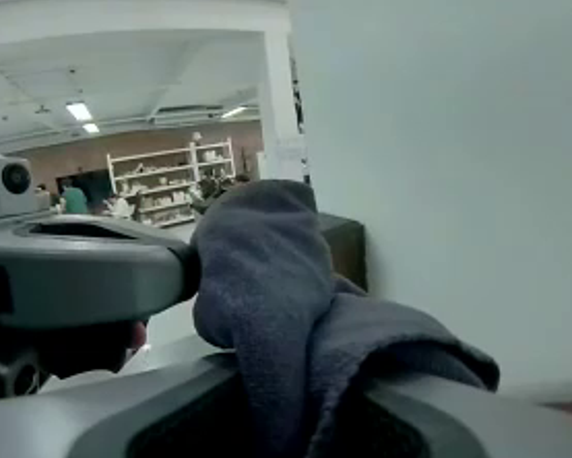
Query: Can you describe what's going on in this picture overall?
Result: A dark grey-blue cloth is bunched up at the gripper in the foreground, with grey robot parts around it. Behind it is a large room with white shelves full of items, a few people on the left and ceiling lights above. A plain pale wall or panel fills most of the right side.
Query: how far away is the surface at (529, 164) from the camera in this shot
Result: 0.276 m.
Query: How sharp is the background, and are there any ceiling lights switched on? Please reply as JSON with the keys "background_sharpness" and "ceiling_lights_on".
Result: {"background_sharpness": "blurry", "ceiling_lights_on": true}
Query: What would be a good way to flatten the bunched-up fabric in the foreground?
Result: Grip two corners and gently spread it.
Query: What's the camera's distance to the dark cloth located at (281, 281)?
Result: 0.100 m.
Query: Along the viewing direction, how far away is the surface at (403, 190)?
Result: 0.434 m.
